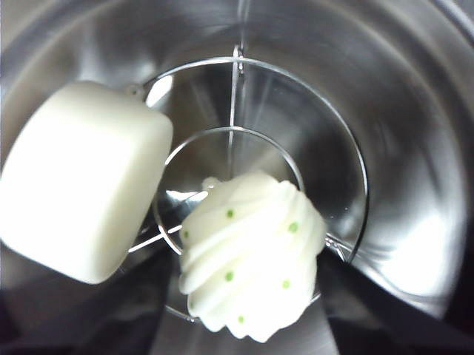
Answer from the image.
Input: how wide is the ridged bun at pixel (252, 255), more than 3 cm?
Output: Yep.
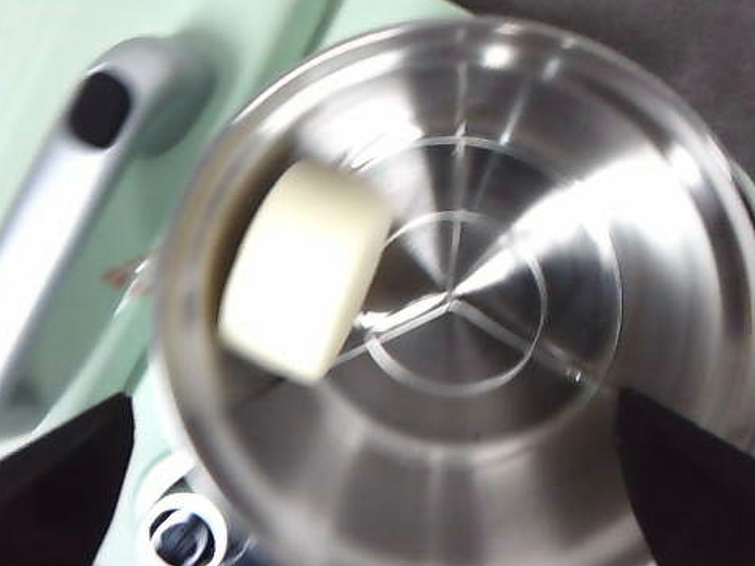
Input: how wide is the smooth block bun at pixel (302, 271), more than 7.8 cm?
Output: Nope.
